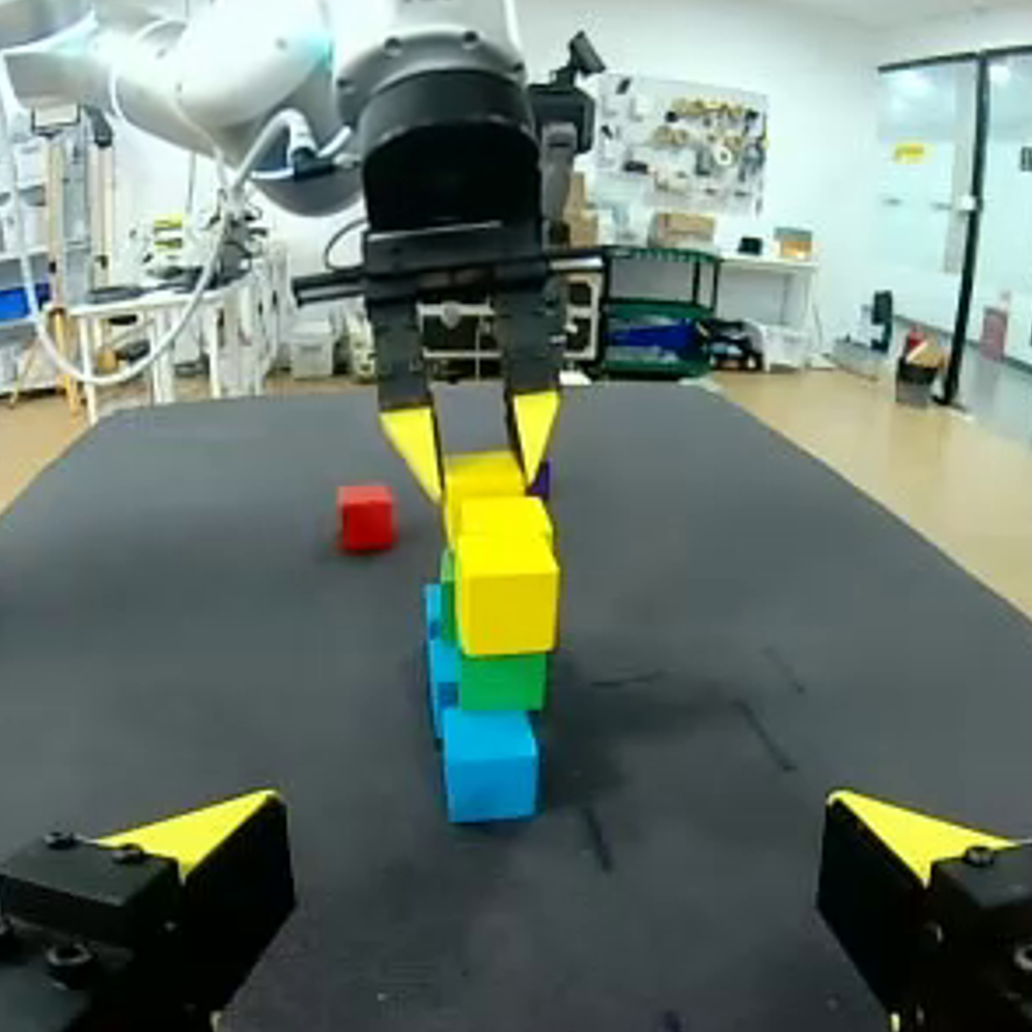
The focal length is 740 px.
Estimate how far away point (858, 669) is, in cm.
34.1
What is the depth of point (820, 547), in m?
0.465
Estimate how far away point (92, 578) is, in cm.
37.0
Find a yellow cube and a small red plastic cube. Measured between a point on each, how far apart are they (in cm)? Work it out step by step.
Yellow cube: at (509, 571), depth ≈ 22.6 cm
Small red plastic cube: at (369, 509), depth ≈ 42.1 cm
Difference in the image plane ≈ 10.7 cm
Depth difference = 42.1 − 22.6 = 19.5 cm
Straight-line distance = √(difference in the image plane² + depth difference²) = √(10.7² + 19.5²) = 22.2 cm
